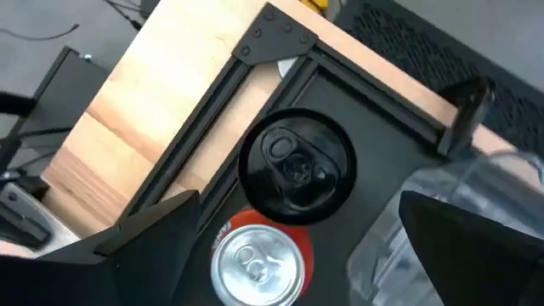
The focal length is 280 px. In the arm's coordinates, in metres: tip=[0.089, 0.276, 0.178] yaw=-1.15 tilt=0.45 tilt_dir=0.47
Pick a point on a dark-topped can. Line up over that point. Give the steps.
Dark-topped can: at (297, 168)
Where the gripper would land: (297, 200)
Error right in the picture ~ 0.000 m
Error up in the picture ~ 0.014 m
Picture right, in the arm's axes = (cos(yaw), sin(yaw)) = (cos(-1.15), sin(-1.15)) = (0.408, -0.913)
Picture up, in the arm's axes = (-sin(yaw), cos(yaw)) = (0.913, 0.408)
Move = error right * picture right + error up * picture up = 0.000 * (0.408, -0.913) + 0.014 * (0.913, 0.408) = (0.013, 0.006) m
Goal = tip + move = (0.089, 0.276) + (0.013, 0.006) = (0.102, 0.282) m
Distance to move = sqrt(0.013**2 + 0.006**2) = 0.014 m
Already lined up (within 0.02 m)? 0.014 < 0.02, so yes
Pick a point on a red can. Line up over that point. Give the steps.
Red can: at (254, 260)
Where the gripper would land: (297, 200)
Error right in the picture ~ -0.023 m
Error up in the picture ~ -0.038 m
Picture right, in the arm's axes = (cos(yaw), sin(yaw)) = (cos(-1.15), sin(-1.15)) = (0.408, -0.913)
Picture up, in the arm's axes = (-sin(yaw), cos(yaw)) = (0.913, 0.408)
Move = error right * picture right + error up * picture up = -0.023 * (0.408, -0.913) + (-0.038) * (0.913, 0.408) = (-0.044, 0.005) m
Goal = tip + move = (0.089, 0.276) + (-0.044, 0.005) = (0.045, 0.281) m
Distance to move = sqrt((-0.044)**2 + 0.005**2) = 0.044 m
Already lined up (within 0.02 m)? 0.044 >= 0.02, so no
